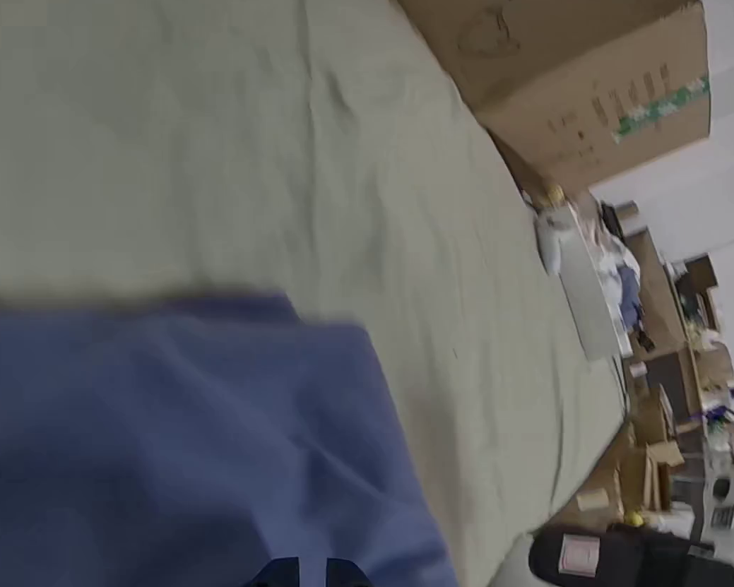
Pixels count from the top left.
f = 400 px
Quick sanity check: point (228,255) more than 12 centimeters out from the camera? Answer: yep
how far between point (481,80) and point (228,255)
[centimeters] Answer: 69 centimeters
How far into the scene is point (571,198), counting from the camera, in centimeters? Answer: 104 centimeters
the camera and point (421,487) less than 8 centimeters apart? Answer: nope
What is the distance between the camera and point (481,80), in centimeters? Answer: 67 centimeters
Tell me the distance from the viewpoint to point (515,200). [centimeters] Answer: 60 centimeters
